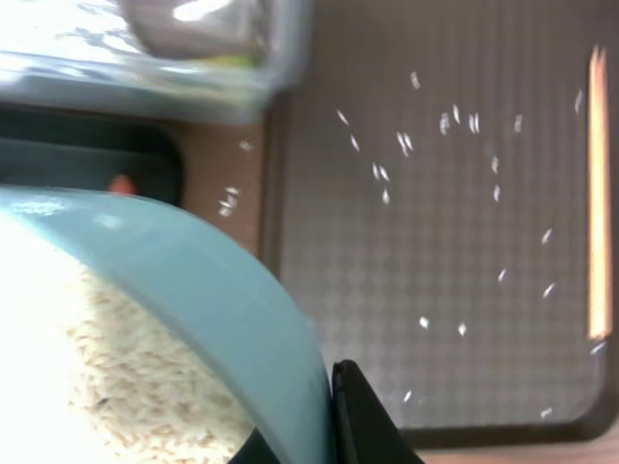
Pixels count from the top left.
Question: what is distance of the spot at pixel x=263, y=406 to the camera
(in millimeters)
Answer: From the viewpoint of this photo, the spot at pixel x=263, y=406 is 65 millimeters away.

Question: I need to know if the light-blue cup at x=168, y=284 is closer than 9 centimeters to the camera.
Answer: yes

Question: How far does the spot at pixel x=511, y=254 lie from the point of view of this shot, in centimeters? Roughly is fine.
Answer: Relative to the camera, the spot at pixel x=511, y=254 sits at a depth of 33 centimeters.

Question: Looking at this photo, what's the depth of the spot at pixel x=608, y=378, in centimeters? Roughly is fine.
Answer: The distance between the lens and the spot at pixel x=608, y=378 is 34 centimeters.

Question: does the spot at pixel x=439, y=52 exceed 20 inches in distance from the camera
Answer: no

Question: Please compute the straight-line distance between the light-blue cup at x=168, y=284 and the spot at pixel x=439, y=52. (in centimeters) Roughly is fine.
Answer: The actual distance between the light-blue cup at x=168, y=284 and the spot at pixel x=439, y=52 is close to 32 centimeters.

